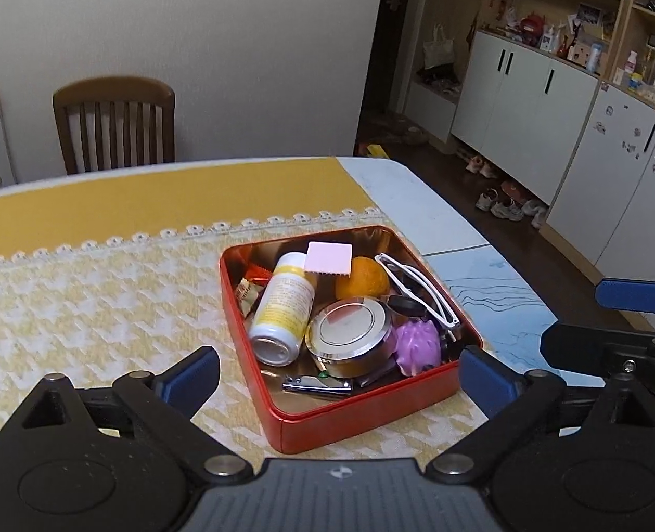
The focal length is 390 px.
Depth of the spot at pixel (325, 422) from the viewer (inches)?
=> The spot at pixel (325, 422) sits about 10.0 in away.
I'd like the distance from the camera to the white-and-yellow cylindrical bottle at (284, 309). Answer in inches.
=> Looks like 12.6 in.
Along the viewing direction, how far away is the round silver-lidded tin at (350, 335) (inches)?
=> About 12.4 in.
In terms of depth, which comes first from the camera: the purple spiky ball at (417, 342) or the pink square card at (329, 258)?
=> The purple spiky ball is closest.
Let me know the depth of the spot at pixel (499, 15). Answer in inches.
=> 79.9 in or so.
Looking at this photo, is the spot at pixel (101, 161) or the orange at (363, 279) farther from where the picture was taken?
=> That's the spot at pixel (101, 161).
How far do you reckon the pink square card at (329, 258) is from the yellow-and-white houndstooth tablecloth at (58, 296) (inches)?
=> It comes to 11.8 in.
Report the depth value at the yellow-and-white houndstooth tablecloth at (58, 296). Answer in inches.
=> Roughly 13.9 in.
